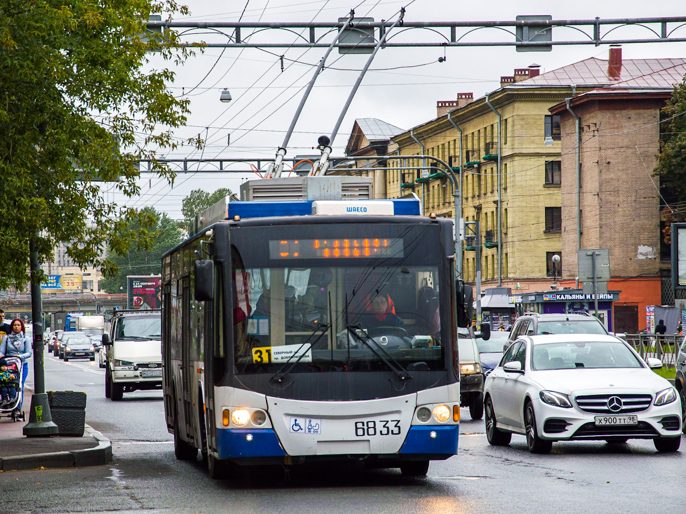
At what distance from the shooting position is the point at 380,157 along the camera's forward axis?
3432cm

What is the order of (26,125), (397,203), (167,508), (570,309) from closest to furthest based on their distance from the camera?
(167,508) < (397,203) < (26,125) < (570,309)

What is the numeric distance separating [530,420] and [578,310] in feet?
159

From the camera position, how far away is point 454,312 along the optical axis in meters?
11.5

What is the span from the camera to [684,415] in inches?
712

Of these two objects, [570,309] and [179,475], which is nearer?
[179,475]

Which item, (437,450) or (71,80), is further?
(71,80)

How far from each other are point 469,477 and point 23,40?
6952 millimetres

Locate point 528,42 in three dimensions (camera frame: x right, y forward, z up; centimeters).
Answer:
(327, 2109, 377)

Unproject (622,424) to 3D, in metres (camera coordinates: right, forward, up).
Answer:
(3.31, 14.19, -1.98)

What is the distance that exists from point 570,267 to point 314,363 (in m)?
61.2

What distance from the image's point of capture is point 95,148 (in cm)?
1489

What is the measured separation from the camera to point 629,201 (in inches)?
2636

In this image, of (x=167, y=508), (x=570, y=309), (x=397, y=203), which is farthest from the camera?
(x=570, y=309)

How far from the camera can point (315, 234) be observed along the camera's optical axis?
11.5m

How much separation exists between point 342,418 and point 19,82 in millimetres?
5929

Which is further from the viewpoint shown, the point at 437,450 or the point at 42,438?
the point at 42,438

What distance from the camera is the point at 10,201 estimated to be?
14.3 metres

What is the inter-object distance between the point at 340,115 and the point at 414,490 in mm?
10105

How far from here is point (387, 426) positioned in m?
11.0

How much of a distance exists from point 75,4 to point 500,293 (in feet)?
189

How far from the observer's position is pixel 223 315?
1118cm

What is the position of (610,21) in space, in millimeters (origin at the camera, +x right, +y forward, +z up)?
(4708, 21091, 4151)
